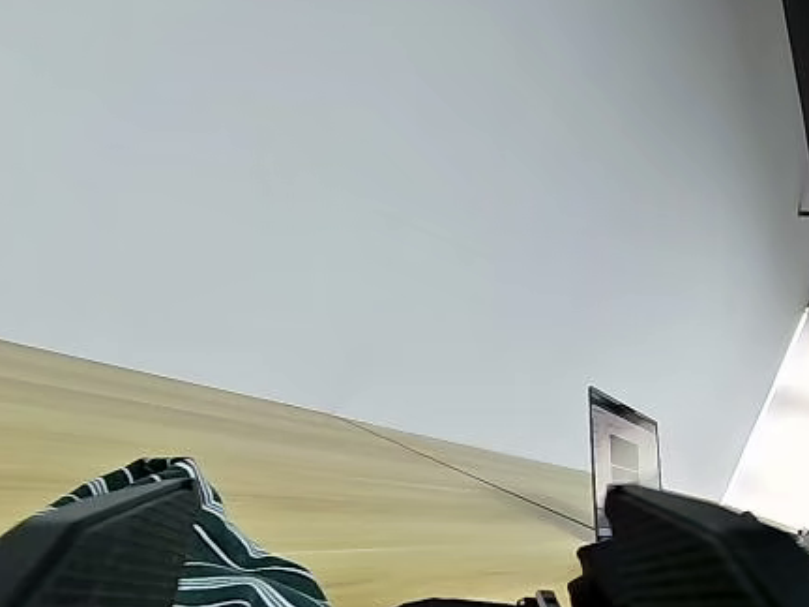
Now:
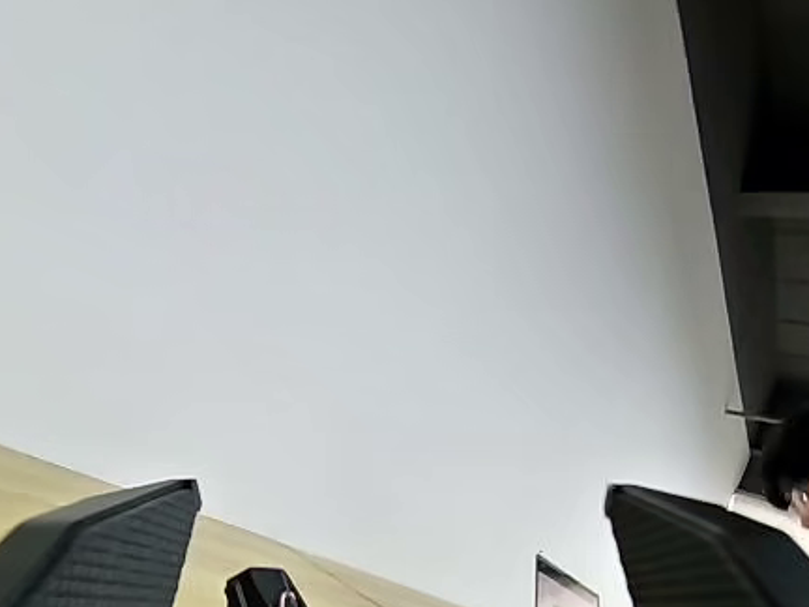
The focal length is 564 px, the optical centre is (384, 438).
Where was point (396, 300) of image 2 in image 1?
[416, 142]
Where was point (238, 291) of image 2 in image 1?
[251, 161]
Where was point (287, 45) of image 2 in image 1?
out of view
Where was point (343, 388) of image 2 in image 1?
[375, 250]
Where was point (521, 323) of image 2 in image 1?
[558, 144]
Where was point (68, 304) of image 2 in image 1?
[90, 204]
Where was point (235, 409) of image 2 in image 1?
[271, 288]
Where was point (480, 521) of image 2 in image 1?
[531, 368]
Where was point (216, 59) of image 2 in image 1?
out of view
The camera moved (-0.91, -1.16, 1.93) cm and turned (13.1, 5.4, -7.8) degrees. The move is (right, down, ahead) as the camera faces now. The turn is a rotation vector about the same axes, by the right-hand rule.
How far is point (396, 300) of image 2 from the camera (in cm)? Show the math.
Match in image 1: (416, 142)
Lens distortion: small
With the camera's turn undone = (416, 142) rotated by (-13.1, -5.4, 7.8) degrees = (390, 294)
Parallax in x = 390 − 396 = -6 px, too small to triangulate
Depth by eye ≈ 93.0 cm
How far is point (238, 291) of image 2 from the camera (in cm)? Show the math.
Match in image 1: (251, 161)
Lens distortion: small
With the camera's turn undone = (251, 161) rotated by (-13.1, -5.4, 7.8) degrees = (236, 285)
Parallax in y = 285 − 291 = -6 px, too small to triangulate
Depth by eye ≈ 75.3 cm
